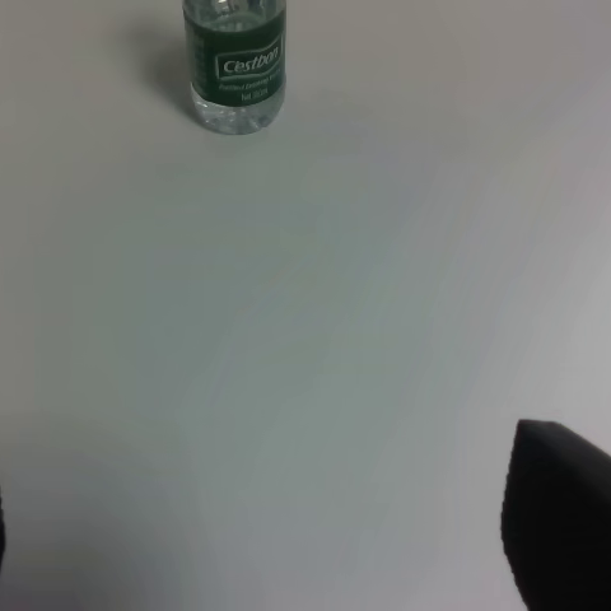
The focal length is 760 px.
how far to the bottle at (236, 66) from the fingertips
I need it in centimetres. 37 cm
